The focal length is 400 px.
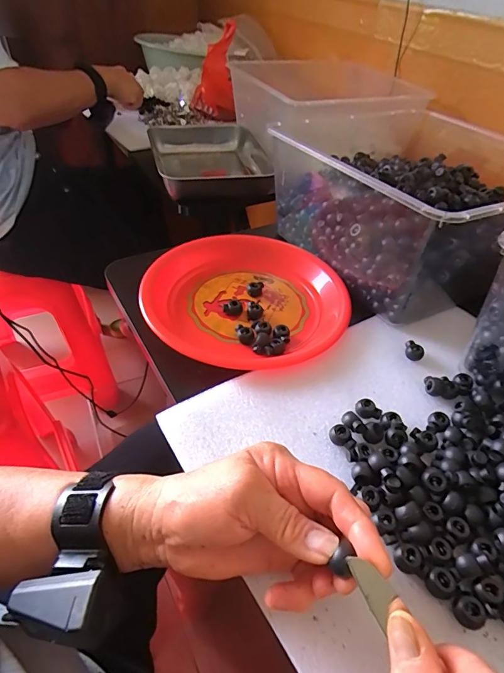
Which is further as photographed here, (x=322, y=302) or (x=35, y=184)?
(x=35, y=184)

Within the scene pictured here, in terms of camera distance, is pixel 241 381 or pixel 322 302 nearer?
pixel 241 381

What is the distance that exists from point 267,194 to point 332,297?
316 millimetres

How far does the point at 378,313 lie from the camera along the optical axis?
45.5 centimetres

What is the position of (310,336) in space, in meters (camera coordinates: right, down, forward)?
(0.063, 0.000, 0.426)

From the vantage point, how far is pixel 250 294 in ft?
1.541

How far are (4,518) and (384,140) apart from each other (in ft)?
2.626

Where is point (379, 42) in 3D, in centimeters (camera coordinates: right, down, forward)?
(26.1, -59.9, 80.9)

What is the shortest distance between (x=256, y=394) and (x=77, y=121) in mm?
758

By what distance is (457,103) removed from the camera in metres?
0.717

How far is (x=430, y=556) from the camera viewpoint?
10.48 inches

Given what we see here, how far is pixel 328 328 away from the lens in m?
0.418

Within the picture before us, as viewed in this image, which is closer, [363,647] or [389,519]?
[363,647]

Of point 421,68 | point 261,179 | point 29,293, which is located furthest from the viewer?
point 29,293

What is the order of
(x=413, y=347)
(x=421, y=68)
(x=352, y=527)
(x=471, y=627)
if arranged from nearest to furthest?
(x=352, y=527) → (x=471, y=627) → (x=413, y=347) → (x=421, y=68)

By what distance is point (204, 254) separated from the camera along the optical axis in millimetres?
512

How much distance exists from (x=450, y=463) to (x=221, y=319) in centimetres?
25.8

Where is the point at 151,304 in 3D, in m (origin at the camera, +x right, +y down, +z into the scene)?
(-0.109, -0.035, 0.427)

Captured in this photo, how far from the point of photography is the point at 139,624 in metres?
0.465

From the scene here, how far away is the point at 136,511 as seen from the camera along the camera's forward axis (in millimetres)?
248

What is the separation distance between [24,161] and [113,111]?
0.211 metres

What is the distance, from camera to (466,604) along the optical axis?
24.5 cm

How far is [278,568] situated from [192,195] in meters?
0.552
